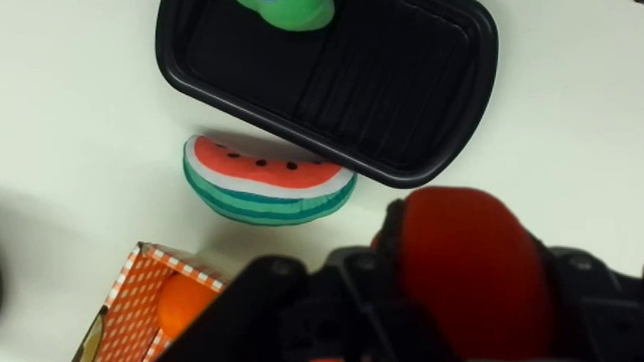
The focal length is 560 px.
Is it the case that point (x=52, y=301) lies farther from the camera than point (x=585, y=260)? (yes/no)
Yes.

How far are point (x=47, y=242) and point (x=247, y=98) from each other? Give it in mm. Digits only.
203

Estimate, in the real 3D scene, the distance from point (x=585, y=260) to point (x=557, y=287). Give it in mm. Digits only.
10

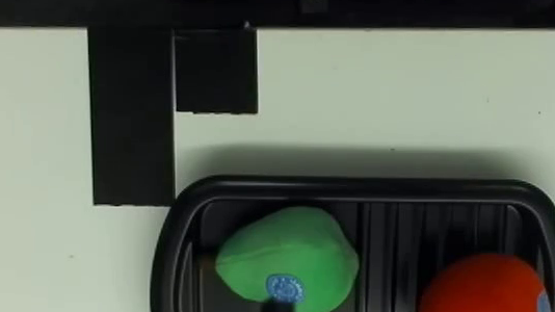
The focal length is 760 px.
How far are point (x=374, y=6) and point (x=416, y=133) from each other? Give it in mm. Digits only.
93

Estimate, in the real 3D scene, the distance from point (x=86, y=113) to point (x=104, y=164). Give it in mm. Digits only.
33

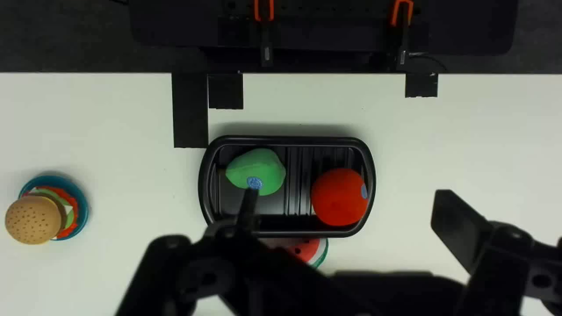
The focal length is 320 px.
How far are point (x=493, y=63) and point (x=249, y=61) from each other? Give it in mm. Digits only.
1126

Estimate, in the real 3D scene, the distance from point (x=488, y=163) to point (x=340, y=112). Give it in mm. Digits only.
256

